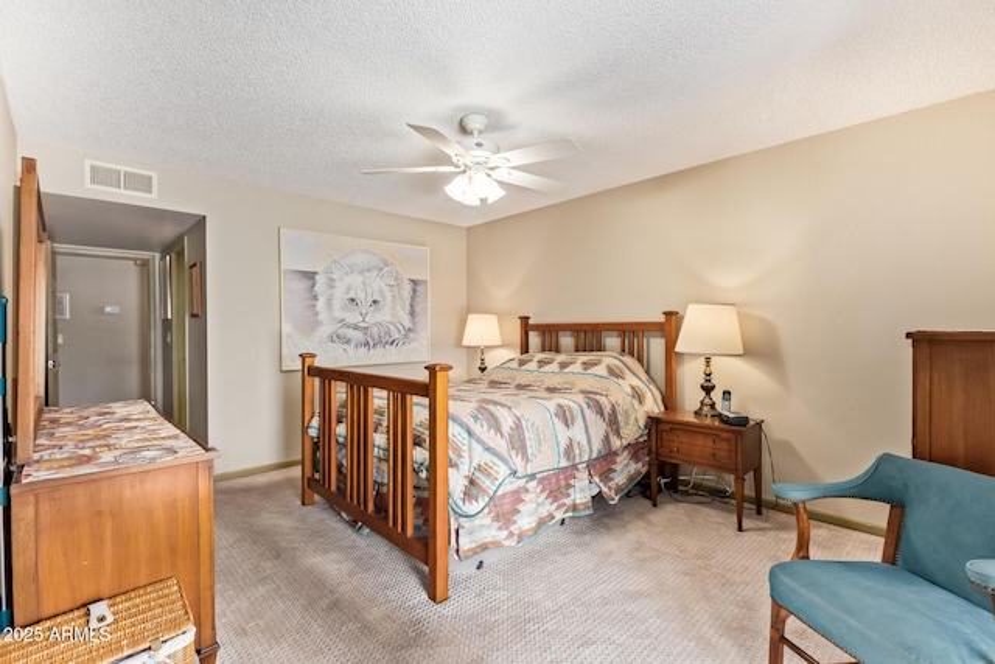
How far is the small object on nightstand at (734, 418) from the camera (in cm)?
285.0
